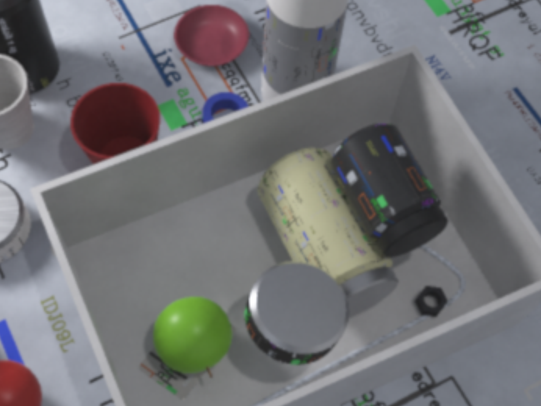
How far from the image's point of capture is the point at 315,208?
2.336ft

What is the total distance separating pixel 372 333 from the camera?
29.41 inches

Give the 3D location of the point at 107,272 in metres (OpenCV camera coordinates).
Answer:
(-0.161, 0.068, 0.765)

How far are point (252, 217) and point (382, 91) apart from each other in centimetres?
18.0

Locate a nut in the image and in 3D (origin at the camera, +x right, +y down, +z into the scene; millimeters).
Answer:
(433, 294), at (158, 88, 756)

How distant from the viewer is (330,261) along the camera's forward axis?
69.3 centimetres

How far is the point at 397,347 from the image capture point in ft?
2.035

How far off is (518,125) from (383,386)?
13.11 inches

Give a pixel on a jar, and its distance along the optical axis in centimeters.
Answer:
[326, 227], 70.4 centimeters

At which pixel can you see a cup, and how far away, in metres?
(114,121), 0.815 metres

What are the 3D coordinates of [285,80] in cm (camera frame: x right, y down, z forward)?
(1.5, -12.3, 80.0)

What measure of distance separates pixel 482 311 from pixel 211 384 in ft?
0.832

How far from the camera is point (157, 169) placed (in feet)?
2.382

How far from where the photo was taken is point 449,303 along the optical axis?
2.493ft

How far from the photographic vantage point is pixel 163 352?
677 mm

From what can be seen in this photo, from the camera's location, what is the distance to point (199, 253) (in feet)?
2.552
